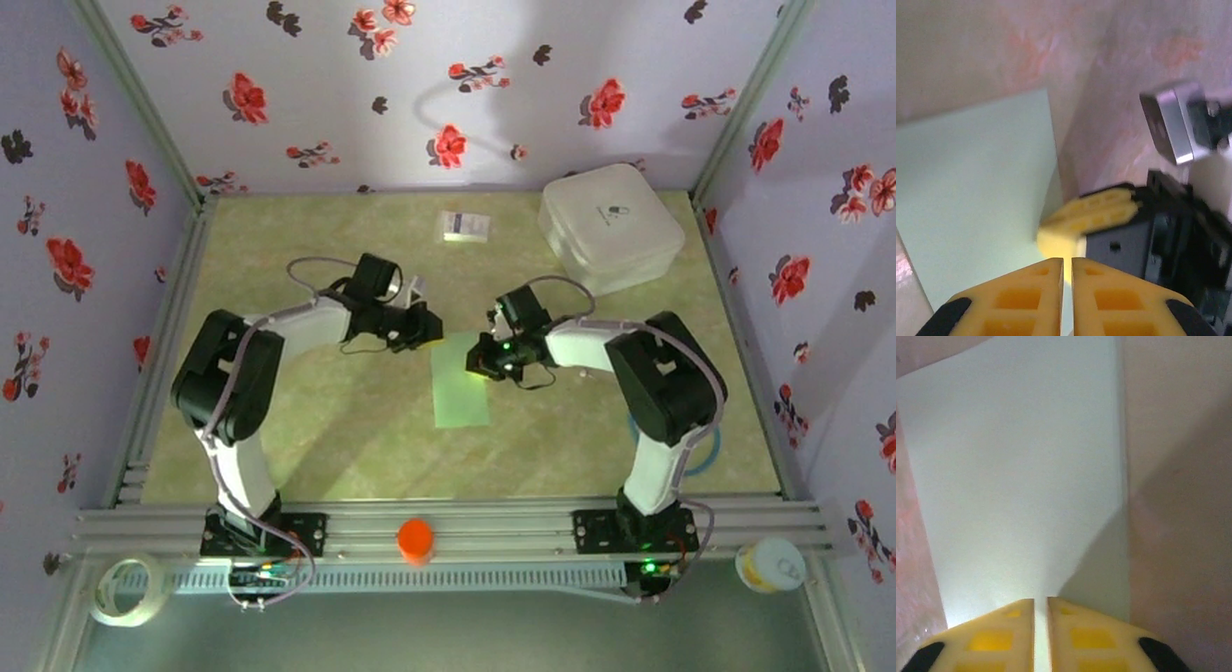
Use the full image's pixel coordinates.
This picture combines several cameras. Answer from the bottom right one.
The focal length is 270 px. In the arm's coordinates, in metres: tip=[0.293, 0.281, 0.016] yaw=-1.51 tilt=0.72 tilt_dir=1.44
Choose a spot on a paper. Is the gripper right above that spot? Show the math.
Paper: pixel (1013, 469)
Where the gripper would land: (1047, 606)
Offset right in the image ≈ -0.012 m
Offset up in the image ≈ 0.048 m
Image right, in the arm's axes = (cos(yaw), sin(yaw)) = (cos(-1.51), sin(-1.51)) = (0.061, -0.998)
Image up, in the arm's axes = (-sin(yaw), cos(yaw)) = (0.998, 0.061)
Move = offset right · image right + offset up · image up = -0.012 · (0.061, -0.998) + 0.048 · (0.998, 0.061) = (0.047, 0.015) m
New position = tip + move = (0.293, 0.281) + (0.047, 0.015) = (0.340, 0.296) m
Distance to move = √(0.047² + 0.015²) = 0.049 m
Lined up (within 0.02 m)? 0.049 ≥ 0.02, so no
